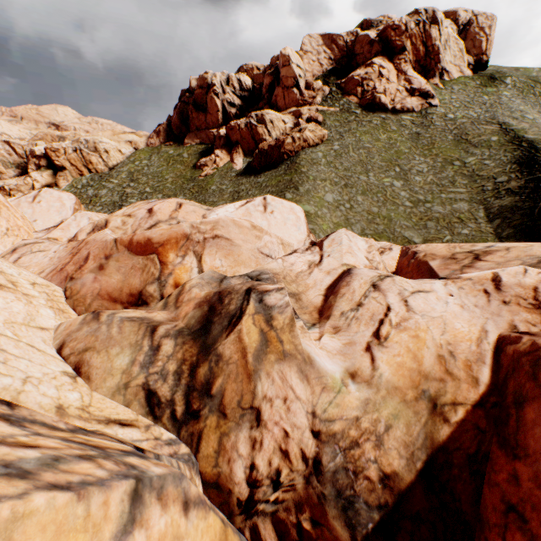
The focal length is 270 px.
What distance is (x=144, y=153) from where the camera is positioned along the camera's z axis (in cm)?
5097

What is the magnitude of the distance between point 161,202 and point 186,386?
11.1 m

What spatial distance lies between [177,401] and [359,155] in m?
38.3

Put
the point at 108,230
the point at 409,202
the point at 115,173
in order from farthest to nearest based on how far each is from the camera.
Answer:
the point at 115,173, the point at 409,202, the point at 108,230

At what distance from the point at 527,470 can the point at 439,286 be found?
194 inches

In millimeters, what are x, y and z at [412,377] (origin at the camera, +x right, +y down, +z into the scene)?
(3353, 2532, 6406)

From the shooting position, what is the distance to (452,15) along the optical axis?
4975 centimetres

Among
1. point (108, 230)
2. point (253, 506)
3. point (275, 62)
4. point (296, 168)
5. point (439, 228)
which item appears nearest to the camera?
point (253, 506)

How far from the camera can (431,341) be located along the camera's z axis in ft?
22.5

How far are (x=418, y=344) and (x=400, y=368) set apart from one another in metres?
0.86

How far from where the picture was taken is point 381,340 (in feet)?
23.5

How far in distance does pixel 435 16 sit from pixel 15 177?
76639 millimetres

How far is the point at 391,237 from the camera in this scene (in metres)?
27.3

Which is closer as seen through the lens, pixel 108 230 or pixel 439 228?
pixel 108 230

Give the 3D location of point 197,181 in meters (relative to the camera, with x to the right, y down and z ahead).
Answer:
(-11.35, -13.85, 42.00)

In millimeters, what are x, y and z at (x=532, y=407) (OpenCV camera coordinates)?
(4723, 2456, 4867)

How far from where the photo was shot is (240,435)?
18.5ft

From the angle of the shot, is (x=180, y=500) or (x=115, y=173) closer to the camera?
(x=180, y=500)

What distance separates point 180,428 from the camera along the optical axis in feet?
19.9

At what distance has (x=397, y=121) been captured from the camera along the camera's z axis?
42062 millimetres

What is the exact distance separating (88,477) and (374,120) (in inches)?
1986

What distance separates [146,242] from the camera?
9.38 meters

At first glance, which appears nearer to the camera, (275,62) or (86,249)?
(86,249)
